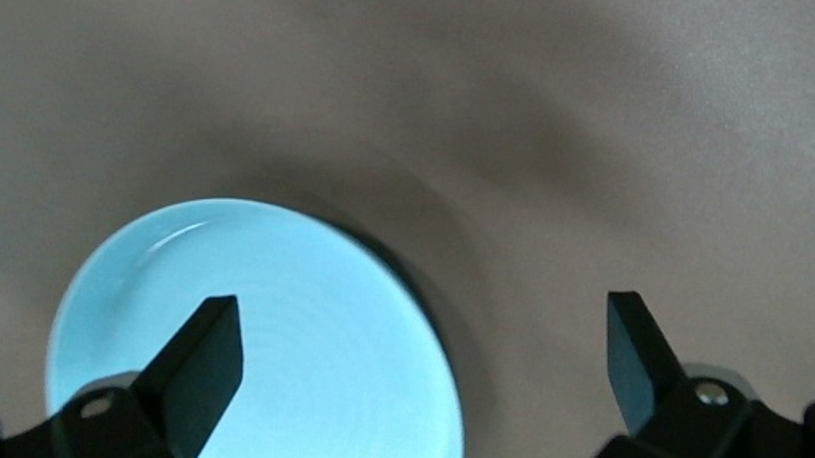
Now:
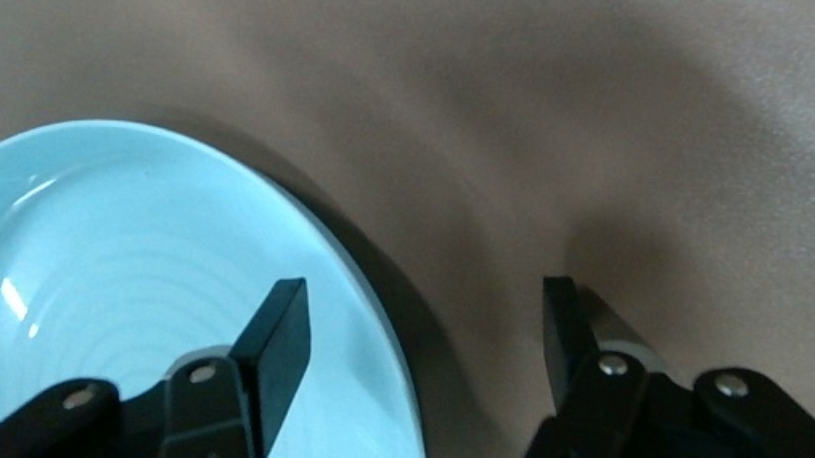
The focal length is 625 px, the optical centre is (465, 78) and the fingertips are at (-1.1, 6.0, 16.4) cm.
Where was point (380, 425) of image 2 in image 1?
[416, 389]
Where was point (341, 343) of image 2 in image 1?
[379, 325]
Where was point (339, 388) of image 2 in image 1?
[379, 363]
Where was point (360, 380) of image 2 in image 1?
[397, 354]
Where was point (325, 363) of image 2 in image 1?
[365, 344]
